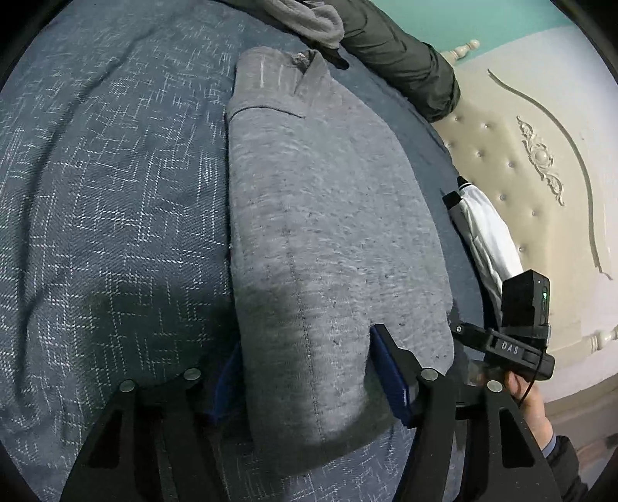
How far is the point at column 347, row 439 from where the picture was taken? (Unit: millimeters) Approx. 83 mm
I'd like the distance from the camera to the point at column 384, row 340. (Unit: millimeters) Approx. 98 mm
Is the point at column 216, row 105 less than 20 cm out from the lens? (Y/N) Y
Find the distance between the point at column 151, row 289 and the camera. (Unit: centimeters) Approx. 7.9 cm
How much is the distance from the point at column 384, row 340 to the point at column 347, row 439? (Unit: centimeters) Approx. 4.9 cm
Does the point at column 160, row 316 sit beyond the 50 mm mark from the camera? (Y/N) Y
